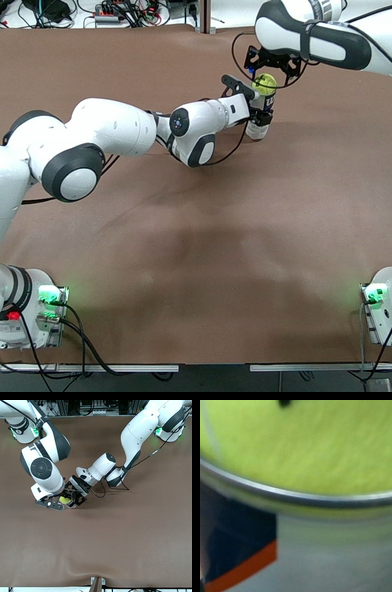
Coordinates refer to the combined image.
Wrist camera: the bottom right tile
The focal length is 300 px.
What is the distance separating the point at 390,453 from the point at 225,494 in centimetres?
3.9

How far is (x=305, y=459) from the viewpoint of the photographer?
65 mm

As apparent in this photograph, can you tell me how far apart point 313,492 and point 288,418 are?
0.017 meters

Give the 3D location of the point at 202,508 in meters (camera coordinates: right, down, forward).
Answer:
(-0.023, 0.003, 0.078)

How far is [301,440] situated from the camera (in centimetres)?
6.5

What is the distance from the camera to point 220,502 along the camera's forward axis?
7.2cm

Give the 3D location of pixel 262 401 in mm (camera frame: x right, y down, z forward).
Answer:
(-7, -20, 64)

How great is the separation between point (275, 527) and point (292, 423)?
2.3 centimetres

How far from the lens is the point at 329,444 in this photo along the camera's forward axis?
6.5 cm

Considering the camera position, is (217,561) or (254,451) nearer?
(254,451)

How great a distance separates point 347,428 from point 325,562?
0.106 ft

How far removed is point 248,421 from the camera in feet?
0.216

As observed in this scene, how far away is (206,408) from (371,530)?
0.154 feet

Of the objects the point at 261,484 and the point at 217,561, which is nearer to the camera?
the point at 261,484

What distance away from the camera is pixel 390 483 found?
2.72 inches

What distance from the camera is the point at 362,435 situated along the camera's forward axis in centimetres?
6.5

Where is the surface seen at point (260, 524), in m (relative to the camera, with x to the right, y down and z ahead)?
(-0.008, 0.006, 0.070)

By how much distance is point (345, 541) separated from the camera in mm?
71

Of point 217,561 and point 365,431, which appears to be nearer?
point 365,431

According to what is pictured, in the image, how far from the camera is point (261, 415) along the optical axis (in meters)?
0.065
